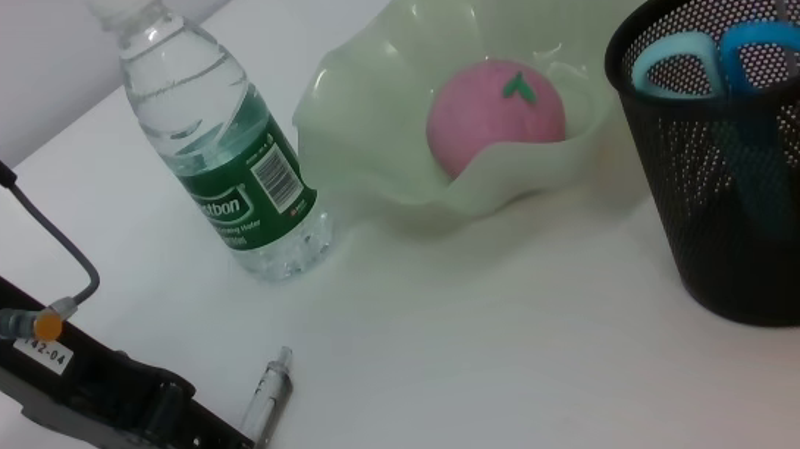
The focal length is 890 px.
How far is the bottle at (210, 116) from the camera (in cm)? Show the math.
Real span: about 5.7 cm
Edges: (157, 151), (255, 88)
Apparent span = sqrt((255 - 157)^2 + (151 - 88)^2) = 117 px
Distance = focal length * real span / apparent span = 890 * 5.7 / 117 = 43.4 cm
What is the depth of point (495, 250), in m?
0.421
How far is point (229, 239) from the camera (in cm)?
46.8
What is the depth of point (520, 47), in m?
0.524
